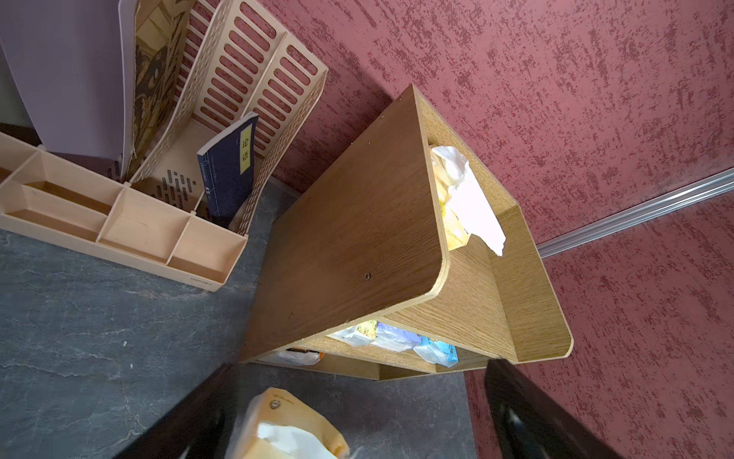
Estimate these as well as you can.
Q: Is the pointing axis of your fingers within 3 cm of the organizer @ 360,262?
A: nope
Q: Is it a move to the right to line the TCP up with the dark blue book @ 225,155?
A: nope
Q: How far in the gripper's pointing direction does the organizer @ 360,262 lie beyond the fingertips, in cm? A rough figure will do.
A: 16
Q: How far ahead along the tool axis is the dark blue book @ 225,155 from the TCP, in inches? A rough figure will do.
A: 13
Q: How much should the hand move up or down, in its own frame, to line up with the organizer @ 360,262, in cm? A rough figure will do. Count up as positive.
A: -6
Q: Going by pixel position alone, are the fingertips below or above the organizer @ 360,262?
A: below
